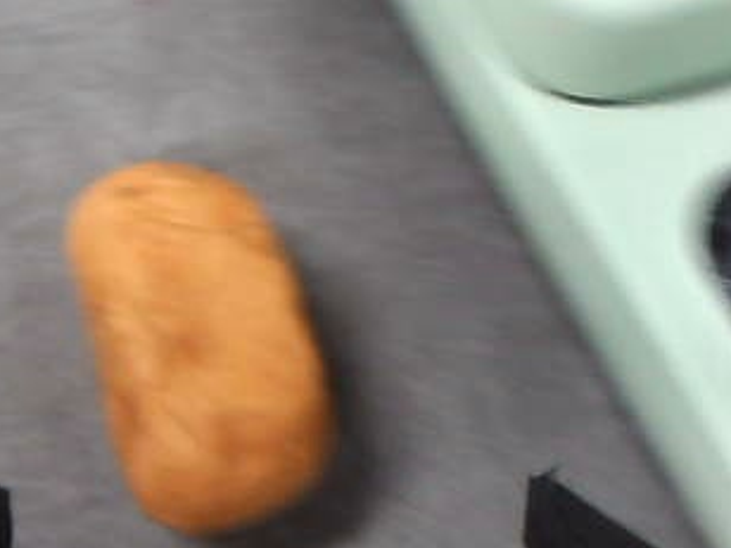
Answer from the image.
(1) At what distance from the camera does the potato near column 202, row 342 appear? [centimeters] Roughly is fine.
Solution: 23 centimeters, roughly.
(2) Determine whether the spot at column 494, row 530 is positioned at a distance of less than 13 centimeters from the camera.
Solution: No
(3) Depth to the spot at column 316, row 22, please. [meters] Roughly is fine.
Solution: It's about 0.34 meters away.
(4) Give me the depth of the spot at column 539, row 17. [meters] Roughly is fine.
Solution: 0.25 meters.
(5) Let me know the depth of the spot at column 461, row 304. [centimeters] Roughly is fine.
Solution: 29 centimeters from the camera.
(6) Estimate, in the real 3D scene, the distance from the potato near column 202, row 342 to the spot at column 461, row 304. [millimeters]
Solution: It's about 89 millimeters.
